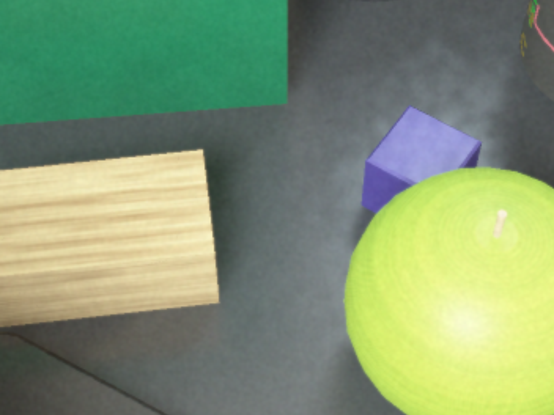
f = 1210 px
(1) Guess how far the spot at [258, 109] is from the lens. I need it in inches. Roughly is fine. Reply in plain English.
Solution: Close to 18 inches.
(2) Looking at this photo, is the block at [93, 239] or the spot at [543, 374] farther from where the picture was taken? Reply in plain English.
Solution: The block at [93, 239].
(3) Could you tell me how far apart the block at [93, 239] and the spot at [8, 150] really are in inches? Roughly is fine. Reply in plain English.
Solution: Just about 3 inches.
(4) The spot at [367, 46] and the spot at [482, 308]: which is further from the camera? Reply in plain English.
Solution: The spot at [367, 46], by depth.
(5) Find the depth of the spot at [343, 345]. I need it in inches. Roughly is fine. Reply in plain English.
Solution: Close to 16 inches.
